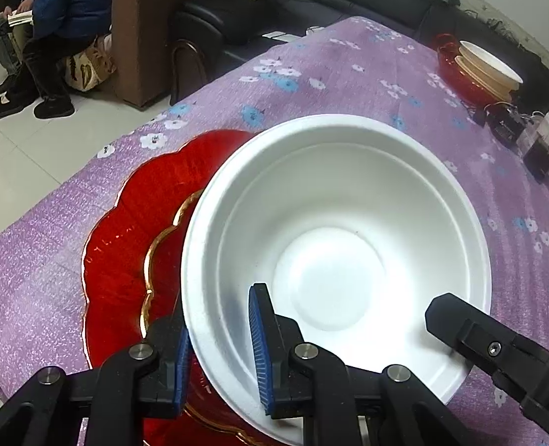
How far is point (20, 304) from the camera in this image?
125 millimetres

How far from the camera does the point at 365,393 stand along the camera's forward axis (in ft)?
0.232

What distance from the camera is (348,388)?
66 millimetres

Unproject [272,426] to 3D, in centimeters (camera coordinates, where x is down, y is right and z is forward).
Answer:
(6.1, 0.2, 7.7)

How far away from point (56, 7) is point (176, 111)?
4.154 feet

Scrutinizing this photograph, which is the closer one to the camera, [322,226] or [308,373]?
[308,373]

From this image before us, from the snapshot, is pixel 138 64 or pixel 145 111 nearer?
pixel 138 64

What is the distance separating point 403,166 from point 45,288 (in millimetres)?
200

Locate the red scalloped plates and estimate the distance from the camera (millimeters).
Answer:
(137,234), 139 millimeters

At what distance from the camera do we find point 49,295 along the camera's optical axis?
135mm

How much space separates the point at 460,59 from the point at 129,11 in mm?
1171

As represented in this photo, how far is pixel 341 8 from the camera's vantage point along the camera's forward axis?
1200 millimetres

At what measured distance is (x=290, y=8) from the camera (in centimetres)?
124.3

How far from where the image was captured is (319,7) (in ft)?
4.005

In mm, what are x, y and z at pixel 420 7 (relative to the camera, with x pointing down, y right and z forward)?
(-987, 751, 1070)

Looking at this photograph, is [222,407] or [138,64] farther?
[138,64]

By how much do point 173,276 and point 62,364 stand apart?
0.256ft

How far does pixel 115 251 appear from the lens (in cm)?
12.8
